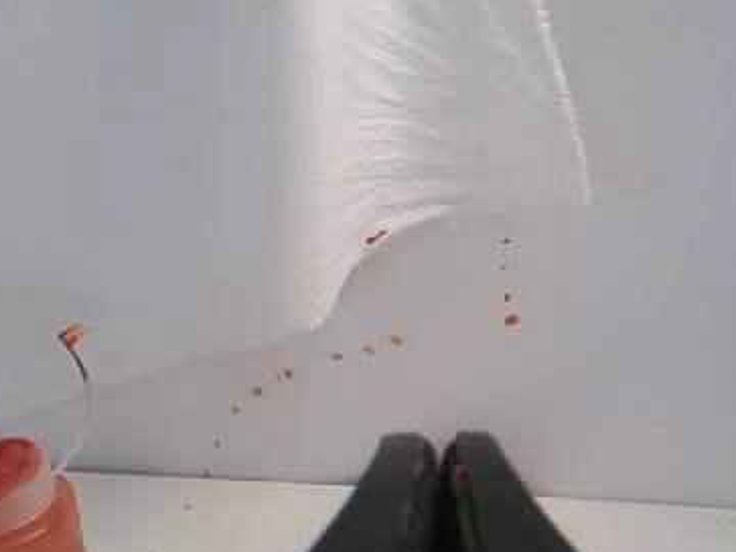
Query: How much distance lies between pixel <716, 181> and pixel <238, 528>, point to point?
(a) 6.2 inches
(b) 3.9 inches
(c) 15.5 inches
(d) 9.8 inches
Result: c
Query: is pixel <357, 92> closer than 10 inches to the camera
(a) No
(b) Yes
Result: a
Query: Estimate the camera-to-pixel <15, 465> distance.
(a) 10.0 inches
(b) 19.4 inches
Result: b
